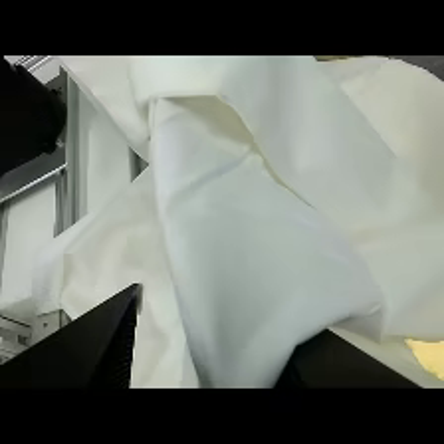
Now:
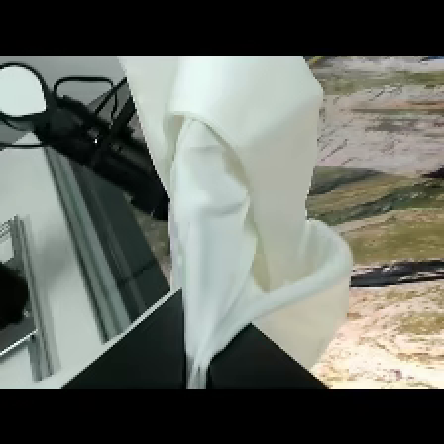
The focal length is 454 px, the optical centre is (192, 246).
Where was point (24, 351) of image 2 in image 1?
[56, 185]
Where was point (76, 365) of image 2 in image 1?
[102, 209]
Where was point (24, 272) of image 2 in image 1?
[68, 95]
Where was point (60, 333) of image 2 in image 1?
[93, 171]
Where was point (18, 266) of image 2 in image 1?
[63, 87]
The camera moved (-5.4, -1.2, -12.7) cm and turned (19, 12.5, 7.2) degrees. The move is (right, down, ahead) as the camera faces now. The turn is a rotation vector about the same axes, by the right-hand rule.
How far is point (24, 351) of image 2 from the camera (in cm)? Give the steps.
Same point in image 1: (56, 185)
Lens distortion: small
Corrected for the turn = (56, 185) rotated by (-19, -12.5, -7.2) degrees = (-63, 366)
Shift in x = -63 - 24 = -87 px
Pixels from centre = -63 - 192 = -255 px
Depth = (focal length × move right - pixels from centre × move ahead) / shift = (454 × (-5.4) - (-255) × (-12.7)) / (-87) = (-2451.6 - 3238.5) / (-87) = -5690.1 / (-87) = 65.4 cm
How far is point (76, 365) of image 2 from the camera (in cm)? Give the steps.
Same point in image 1: (102, 209)
Lens distortion: small
Corrected for the turn = (102, 209) rotated by (-19, -12.5, -7.2) degrees = (-8, 385)
Shift in x = -8 - 76 = -84 px
Pixels from centre = -8 - 192 = -200 px
Depth = (focal length × move right - pixels from centre × move ahead) / shift = (454 × (-5.4) - (-200) × (-12.7)) / (-84) = (-2451.6 - 2540) / (-84) = -4991.6 / (-84) = 59.4 cm
